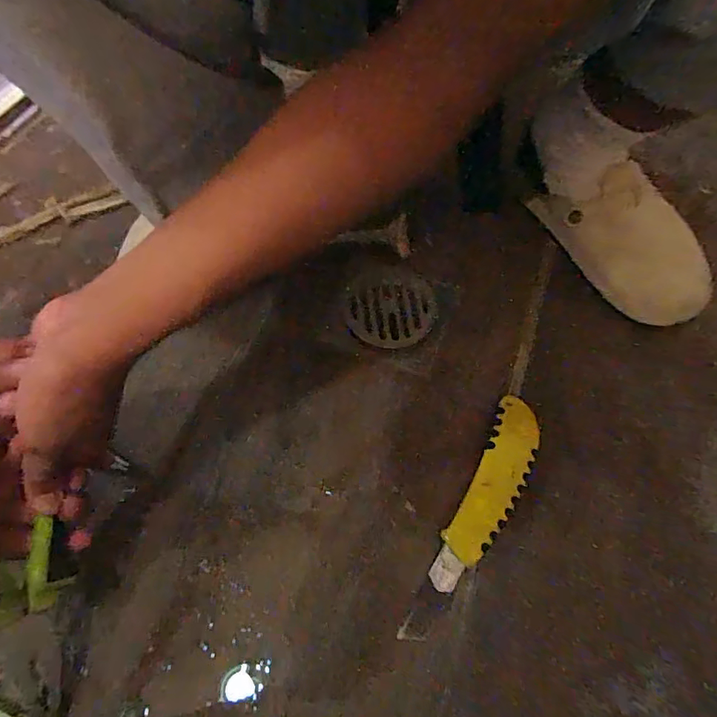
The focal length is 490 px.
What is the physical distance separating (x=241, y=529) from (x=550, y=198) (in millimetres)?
399

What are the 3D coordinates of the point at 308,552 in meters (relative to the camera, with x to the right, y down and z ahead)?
(-0.037, 0.141, 0.346)

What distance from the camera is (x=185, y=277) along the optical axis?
260mm

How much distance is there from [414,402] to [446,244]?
0.558ft

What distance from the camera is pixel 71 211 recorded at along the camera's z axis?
504 mm

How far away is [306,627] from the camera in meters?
0.317

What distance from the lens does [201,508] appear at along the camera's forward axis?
1.158 feet

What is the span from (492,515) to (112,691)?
263mm

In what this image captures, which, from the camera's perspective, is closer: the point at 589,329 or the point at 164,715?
the point at 164,715

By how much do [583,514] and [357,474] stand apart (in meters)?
0.182

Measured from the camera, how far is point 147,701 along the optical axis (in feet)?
0.921

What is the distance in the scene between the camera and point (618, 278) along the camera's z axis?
442mm

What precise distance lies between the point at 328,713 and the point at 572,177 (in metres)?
0.468

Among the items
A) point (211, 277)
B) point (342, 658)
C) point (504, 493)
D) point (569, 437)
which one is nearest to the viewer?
point (211, 277)

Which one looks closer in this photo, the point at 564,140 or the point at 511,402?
the point at 511,402

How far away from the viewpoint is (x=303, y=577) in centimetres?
33.7

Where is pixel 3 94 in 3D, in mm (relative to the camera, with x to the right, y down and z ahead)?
(-401, -297, 560)

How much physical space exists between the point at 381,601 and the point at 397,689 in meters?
0.052

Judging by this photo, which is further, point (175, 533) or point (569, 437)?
point (569, 437)

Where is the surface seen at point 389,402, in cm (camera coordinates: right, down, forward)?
(2.6, 3.8, 40.5)

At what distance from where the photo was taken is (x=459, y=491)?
13.80 inches

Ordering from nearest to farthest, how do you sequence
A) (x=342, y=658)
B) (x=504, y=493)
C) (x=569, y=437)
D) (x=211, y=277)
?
(x=211, y=277) < (x=342, y=658) < (x=504, y=493) < (x=569, y=437)

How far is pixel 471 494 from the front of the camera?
1.132 ft
